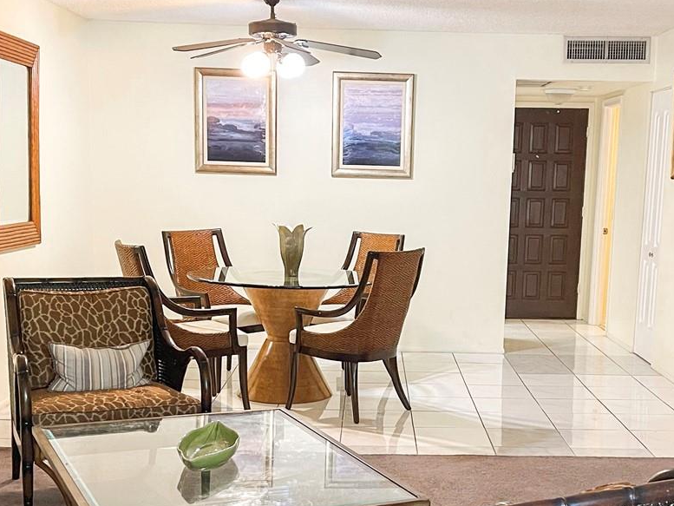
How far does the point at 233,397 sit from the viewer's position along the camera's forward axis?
20.1 ft

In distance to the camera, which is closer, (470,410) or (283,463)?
(283,463)

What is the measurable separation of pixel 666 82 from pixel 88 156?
4.26 metres

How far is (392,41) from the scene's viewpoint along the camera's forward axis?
7.70m

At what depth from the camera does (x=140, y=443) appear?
3.27 m

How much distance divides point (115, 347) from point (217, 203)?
11.8 feet

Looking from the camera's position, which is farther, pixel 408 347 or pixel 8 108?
pixel 408 347

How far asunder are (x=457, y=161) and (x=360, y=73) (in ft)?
3.21

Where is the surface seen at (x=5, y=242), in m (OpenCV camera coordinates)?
(-1.88, -0.05, 5.90)

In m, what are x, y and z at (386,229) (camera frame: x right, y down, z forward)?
(0.38, -0.17, 7.85)

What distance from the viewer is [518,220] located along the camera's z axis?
980 centimetres

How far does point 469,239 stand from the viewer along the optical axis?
786 centimetres

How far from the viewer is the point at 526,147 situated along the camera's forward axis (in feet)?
32.0

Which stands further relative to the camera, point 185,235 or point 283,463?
point 185,235

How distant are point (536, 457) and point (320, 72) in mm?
3907

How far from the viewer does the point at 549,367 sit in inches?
289

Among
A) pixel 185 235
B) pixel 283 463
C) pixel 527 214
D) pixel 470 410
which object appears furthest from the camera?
pixel 527 214

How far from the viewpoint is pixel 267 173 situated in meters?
7.79

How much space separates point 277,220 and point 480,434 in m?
3.01

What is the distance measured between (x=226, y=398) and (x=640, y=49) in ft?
13.4

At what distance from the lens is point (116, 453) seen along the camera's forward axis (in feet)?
10.3

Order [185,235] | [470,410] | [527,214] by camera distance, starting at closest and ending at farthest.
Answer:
[470,410], [185,235], [527,214]

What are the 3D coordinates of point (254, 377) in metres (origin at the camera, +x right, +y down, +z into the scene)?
(-0.49, 0.75, 6.08)
